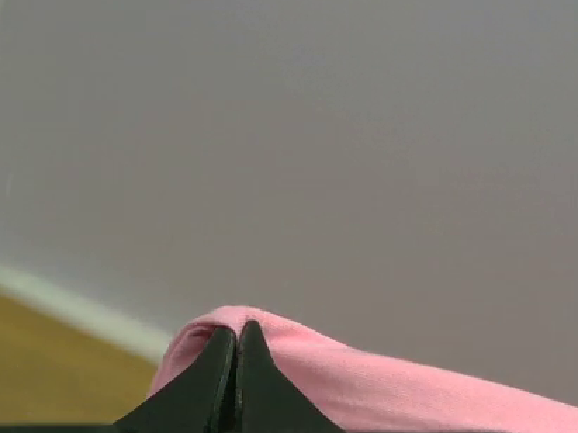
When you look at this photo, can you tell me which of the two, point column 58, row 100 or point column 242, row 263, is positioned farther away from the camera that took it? point column 242, row 263
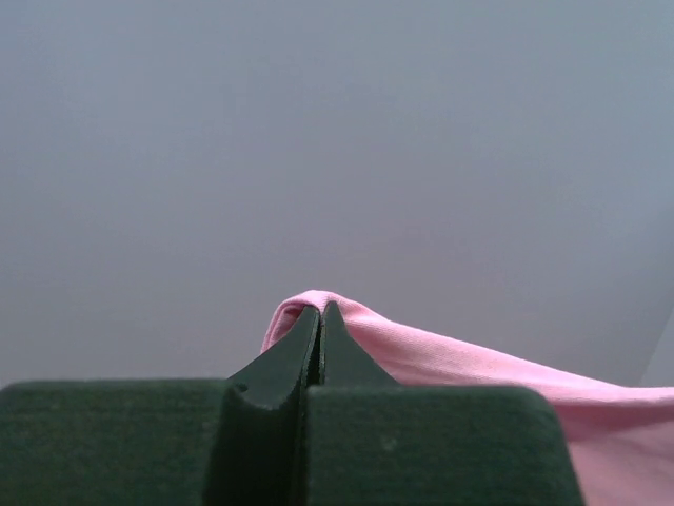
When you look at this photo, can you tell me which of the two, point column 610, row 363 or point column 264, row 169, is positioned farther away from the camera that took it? point column 610, row 363
